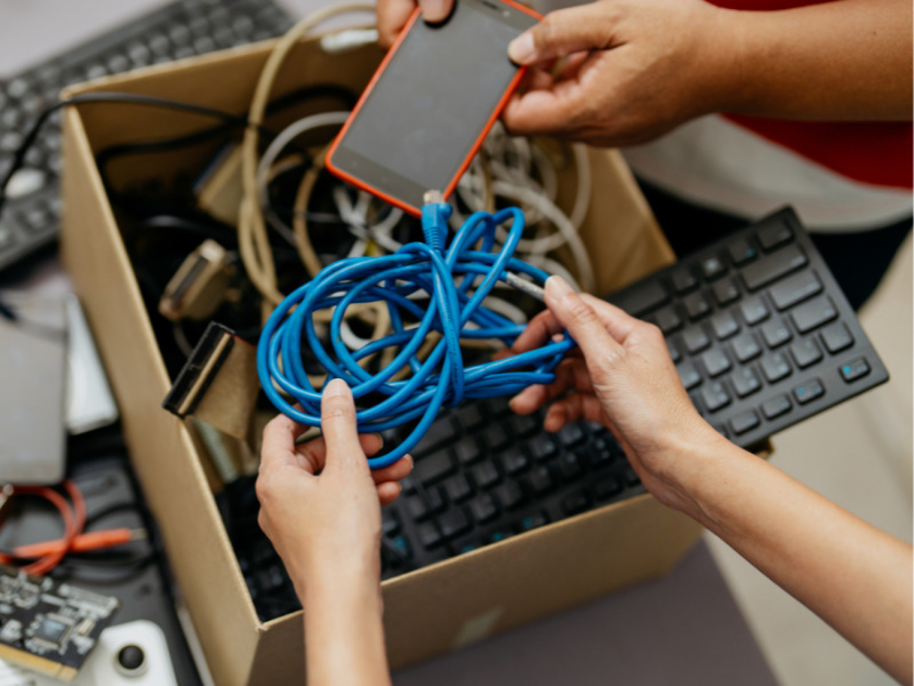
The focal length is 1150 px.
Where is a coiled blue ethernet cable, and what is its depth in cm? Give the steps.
Pixel: (405, 341)
Edge pixels: (262, 385), (547, 275)
Apparent size = √((547 − 262)² + (385 − 275)²) = 305 px
Actual size ≈ 15.2 cm
Distance = focal length × actual size / apparent size = 1150 × 15.2 / 305 = 57.3 cm
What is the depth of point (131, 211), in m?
0.714
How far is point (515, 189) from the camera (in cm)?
70.9
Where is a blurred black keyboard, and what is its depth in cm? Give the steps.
Pixel: (724, 361)
Edge pixels: (258, 599), (838, 293)
Apparent size = √((838 − 258)² + (599 − 293)²) = 656 px
Actual size ≈ 36.0 cm
Distance = focal length × actual size / apparent size = 1150 × 36.0 / 656 = 63.1 cm
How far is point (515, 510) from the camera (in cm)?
63.0
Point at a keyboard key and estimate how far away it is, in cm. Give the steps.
Pixel: (773, 267)
Edge pixels: (743, 281), (802, 253)
Apparent size = √((802 − 743)² + (281 − 253)²) = 65 px
Actual size ≈ 3.7 cm
Distance = focal length × actual size / apparent size = 1150 × 3.7 / 65 = 65.5 cm
